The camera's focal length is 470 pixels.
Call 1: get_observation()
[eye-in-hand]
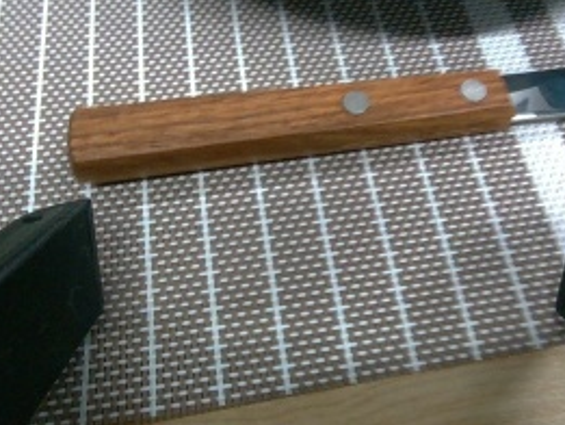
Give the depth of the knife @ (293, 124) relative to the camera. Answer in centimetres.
~10.1 cm
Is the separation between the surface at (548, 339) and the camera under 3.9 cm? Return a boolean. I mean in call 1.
False
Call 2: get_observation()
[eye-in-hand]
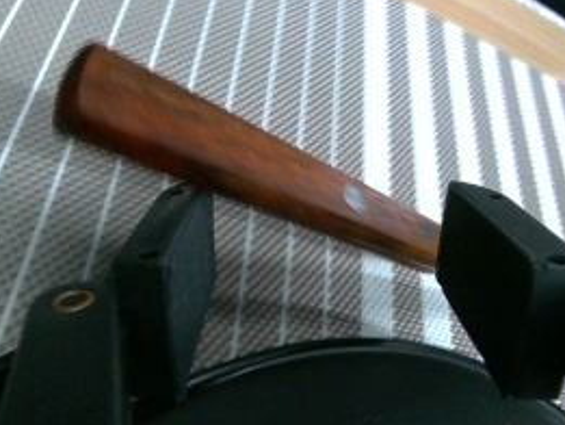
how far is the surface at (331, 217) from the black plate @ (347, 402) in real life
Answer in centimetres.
~4.2 cm
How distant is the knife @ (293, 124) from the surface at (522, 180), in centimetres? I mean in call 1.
~5.5 cm
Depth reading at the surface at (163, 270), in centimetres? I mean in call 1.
~10.0 cm
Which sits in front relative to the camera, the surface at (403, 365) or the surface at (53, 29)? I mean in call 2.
The surface at (403, 365)
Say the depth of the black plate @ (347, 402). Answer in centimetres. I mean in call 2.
~10.5 cm
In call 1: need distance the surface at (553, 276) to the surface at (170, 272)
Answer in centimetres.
~8.1 cm
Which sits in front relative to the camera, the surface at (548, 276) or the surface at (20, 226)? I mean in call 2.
The surface at (548, 276)
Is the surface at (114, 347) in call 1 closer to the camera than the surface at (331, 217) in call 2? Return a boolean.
True
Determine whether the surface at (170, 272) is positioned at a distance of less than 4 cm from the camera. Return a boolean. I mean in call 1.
False
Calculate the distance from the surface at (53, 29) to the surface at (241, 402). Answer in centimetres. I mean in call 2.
~11.5 cm
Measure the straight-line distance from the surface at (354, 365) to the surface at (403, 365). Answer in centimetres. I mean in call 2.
~1.3 cm
